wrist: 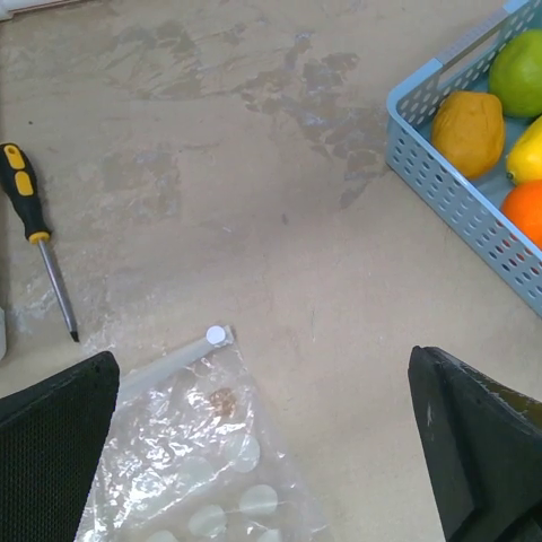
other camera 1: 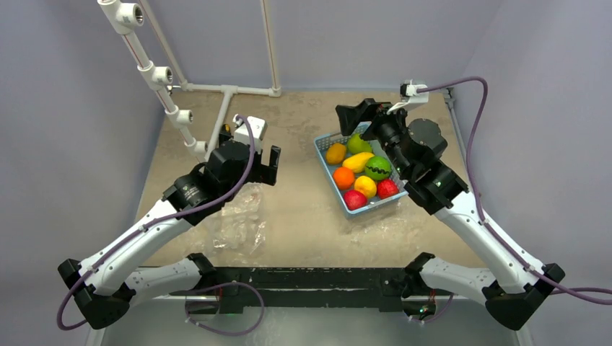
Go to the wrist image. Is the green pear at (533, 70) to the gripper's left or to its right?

right

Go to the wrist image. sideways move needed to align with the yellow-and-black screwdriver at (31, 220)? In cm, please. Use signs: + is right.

-22.7

